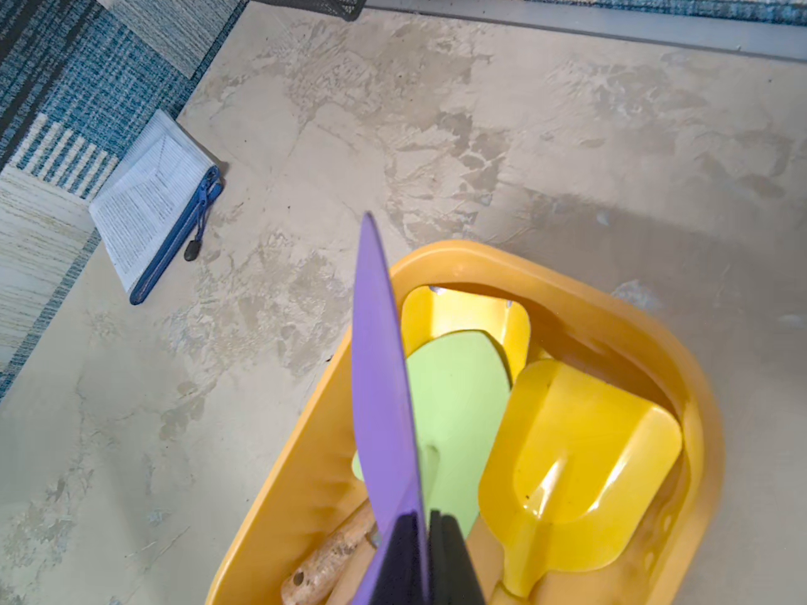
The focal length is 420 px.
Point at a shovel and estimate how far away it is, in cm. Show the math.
Position in the image: (589, 444)
Endpoints: (480, 483), (620, 553)
Size in pixels = √((620 − 480)² + (553 − 483)²) = 157 px
Real size ≈ 6.8 cm
Depth = focal length × real size / size in pixels = 420 × 6.8 / 157 = 18.2 cm
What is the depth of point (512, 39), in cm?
32.5
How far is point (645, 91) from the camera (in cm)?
26.3
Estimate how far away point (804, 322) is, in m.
0.19
